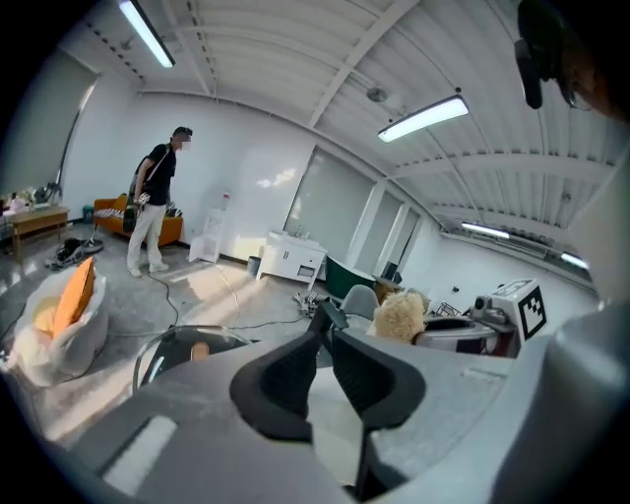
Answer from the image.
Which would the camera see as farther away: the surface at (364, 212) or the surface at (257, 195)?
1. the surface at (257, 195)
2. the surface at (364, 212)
2. the surface at (364, 212)
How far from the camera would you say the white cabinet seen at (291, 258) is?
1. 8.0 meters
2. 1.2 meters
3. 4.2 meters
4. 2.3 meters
4. 2.3 meters
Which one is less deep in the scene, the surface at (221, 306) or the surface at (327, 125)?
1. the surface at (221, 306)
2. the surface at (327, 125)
1. the surface at (221, 306)
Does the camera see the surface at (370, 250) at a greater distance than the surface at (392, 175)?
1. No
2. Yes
2. Yes
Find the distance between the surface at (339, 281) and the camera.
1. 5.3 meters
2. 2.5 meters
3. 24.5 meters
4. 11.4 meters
2. 2.5 meters
